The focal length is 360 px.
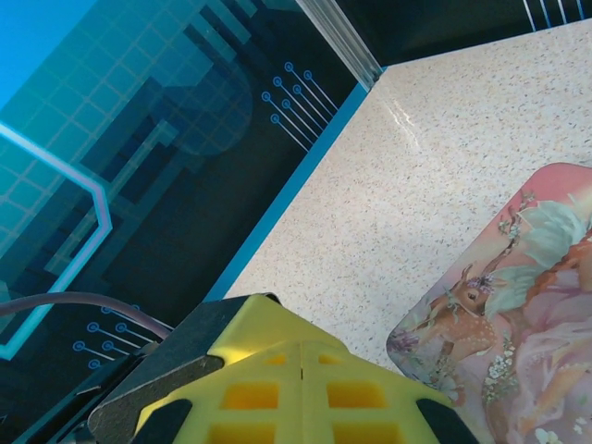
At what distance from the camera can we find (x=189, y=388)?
0.222ft

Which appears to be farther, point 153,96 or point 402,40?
point 402,40

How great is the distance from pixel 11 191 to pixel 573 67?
73.2cm

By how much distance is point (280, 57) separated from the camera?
0.672 m

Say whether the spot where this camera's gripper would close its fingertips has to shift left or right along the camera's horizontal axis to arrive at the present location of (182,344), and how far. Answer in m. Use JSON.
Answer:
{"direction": "left", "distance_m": 0.036}

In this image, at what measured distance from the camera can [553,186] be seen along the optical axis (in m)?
0.238

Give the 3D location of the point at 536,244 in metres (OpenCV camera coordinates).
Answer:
(0.149, 0.012, 0.223)

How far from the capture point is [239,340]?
9.9cm

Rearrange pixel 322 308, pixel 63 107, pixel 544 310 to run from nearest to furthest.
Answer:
pixel 544 310
pixel 322 308
pixel 63 107

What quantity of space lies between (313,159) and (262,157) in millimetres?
98

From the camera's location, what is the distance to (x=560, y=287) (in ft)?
0.661

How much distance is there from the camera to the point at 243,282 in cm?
60.3

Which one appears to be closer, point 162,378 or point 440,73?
point 162,378

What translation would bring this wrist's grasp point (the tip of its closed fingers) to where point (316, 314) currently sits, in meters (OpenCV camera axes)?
(0.022, 0.075, 0.351)

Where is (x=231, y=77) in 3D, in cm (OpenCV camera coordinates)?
(-11.6, -26.1, 63.5)

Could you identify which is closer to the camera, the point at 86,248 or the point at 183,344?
the point at 183,344

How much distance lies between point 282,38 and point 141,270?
49.0 centimetres

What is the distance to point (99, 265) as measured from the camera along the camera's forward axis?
589 millimetres

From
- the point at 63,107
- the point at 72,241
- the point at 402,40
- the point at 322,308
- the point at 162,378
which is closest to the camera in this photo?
the point at 162,378

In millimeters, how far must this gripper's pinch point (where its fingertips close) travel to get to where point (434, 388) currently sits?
160

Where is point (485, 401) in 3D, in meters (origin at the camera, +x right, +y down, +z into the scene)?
(0.102, 0.096, 0.195)

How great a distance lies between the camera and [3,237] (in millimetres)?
518

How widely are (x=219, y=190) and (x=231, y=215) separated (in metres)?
0.053

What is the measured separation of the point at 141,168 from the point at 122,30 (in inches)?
8.18

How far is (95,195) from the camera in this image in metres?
0.567

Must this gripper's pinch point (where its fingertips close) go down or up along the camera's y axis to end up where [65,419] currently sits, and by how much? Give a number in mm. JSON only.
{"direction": "down", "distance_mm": 26}

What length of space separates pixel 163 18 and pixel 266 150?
27.1cm
